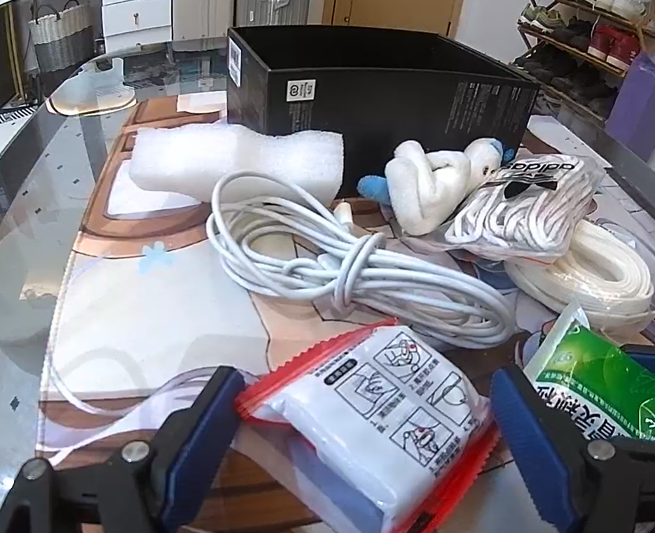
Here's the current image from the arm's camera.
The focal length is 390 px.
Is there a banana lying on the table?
No, there is no banana on the table.
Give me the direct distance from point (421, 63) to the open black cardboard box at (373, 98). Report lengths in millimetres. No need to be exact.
149
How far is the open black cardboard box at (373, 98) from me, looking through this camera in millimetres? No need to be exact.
175
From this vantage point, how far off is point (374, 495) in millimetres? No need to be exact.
90
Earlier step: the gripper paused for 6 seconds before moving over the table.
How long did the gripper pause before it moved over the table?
It paused for 6 seconds.
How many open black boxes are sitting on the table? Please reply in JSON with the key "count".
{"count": 1}
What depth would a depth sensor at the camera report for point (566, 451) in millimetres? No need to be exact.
67
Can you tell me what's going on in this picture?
A gripper with dark blue pads reaches toward a red and white packet on a cluttered table that also holds a coiled white cable, bundled white laces or cords, a green packet and an open black box.
